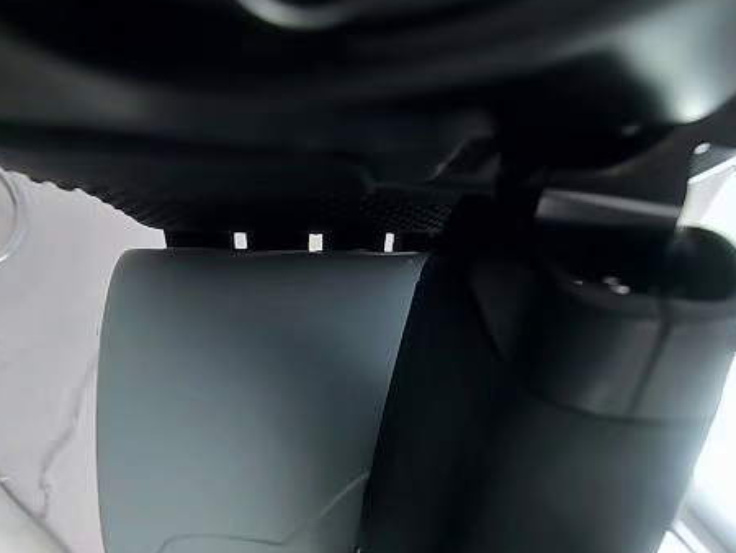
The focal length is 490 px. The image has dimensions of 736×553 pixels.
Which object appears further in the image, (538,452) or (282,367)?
(282,367)

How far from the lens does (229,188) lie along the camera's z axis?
0.07m

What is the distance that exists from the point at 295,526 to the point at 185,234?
57 millimetres

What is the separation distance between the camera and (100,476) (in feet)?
0.25

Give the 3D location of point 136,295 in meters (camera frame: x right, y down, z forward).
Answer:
(-0.040, 0.003, 0.083)

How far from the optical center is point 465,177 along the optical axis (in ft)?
0.21

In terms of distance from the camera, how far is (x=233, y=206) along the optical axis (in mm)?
82

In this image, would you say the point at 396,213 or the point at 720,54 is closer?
the point at 720,54

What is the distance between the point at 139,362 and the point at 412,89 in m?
0.06

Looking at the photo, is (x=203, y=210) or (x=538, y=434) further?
(x=203, y=210)

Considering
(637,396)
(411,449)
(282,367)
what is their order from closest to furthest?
(637,396) < (411,449) < (282,367)

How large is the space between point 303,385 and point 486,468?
41 millimetres

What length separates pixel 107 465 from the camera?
0.08 m

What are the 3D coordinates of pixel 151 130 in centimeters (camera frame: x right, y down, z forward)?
(-2.5, -1.7, 5.7)

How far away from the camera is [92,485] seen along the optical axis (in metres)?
0.70

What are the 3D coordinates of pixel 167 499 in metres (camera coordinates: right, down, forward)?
(-0.033, 0.036, 0.076)

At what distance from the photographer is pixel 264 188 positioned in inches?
2.68

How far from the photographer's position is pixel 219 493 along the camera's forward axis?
0.258 feet

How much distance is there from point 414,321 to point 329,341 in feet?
0.08

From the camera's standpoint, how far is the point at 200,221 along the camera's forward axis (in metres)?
0.09

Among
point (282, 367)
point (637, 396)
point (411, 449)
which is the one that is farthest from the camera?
point (282, 367)

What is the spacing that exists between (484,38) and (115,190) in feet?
0.18
